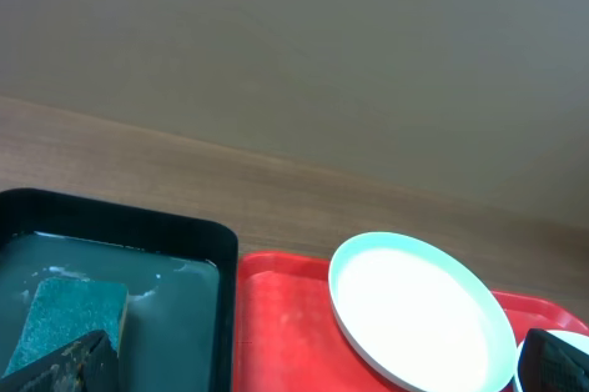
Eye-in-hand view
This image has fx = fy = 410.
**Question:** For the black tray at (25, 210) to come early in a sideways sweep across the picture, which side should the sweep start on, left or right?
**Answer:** left

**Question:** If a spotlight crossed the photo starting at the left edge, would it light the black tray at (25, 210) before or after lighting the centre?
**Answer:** before

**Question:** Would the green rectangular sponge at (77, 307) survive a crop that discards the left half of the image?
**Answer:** no

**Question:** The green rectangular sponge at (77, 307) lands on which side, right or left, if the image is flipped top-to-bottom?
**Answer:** left

